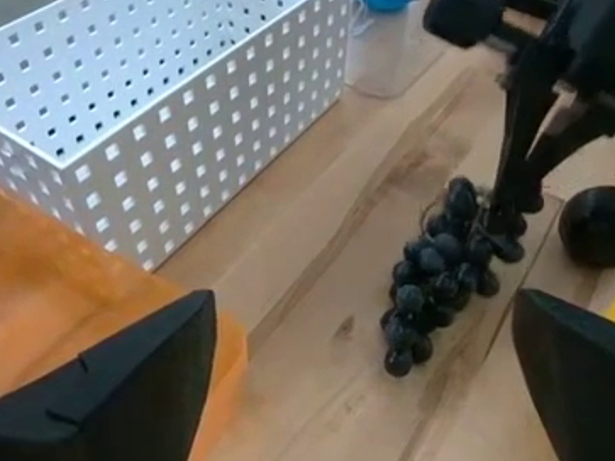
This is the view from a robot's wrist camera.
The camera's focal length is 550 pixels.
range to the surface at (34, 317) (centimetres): 35.4
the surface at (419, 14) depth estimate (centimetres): 61.7
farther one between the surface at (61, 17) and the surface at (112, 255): surface at (61, 17)
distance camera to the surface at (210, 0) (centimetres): 50.0
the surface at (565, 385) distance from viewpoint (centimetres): 8.8
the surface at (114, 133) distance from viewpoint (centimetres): 28.9
